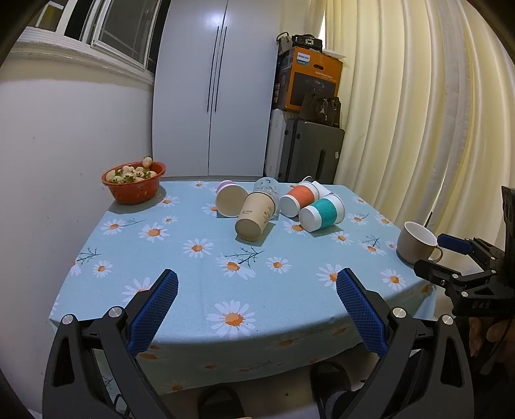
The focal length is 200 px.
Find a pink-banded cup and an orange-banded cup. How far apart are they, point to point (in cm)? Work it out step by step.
Pink-banded cup: at (229, 199), depth ≈ 42.8 cm
Orange-banded cup: at (299, 199), depth ≈ 45.4 cm
Offset across the image ≈ 15.8 cm
Depth offset = 45.4 - 42.8 = 2.6 cm
Straight-line distance = √(offset across the image² + depth offset²) = √(15.8² + 2.6²) = 16.0 cm
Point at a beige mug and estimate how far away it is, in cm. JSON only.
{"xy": [417, 242], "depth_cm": 31.6}
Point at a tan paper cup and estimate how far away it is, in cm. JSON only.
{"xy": [256, 217], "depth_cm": 36.0}
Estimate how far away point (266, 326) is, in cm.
22.3
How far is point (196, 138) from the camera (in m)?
1.52
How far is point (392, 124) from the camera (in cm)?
87.4
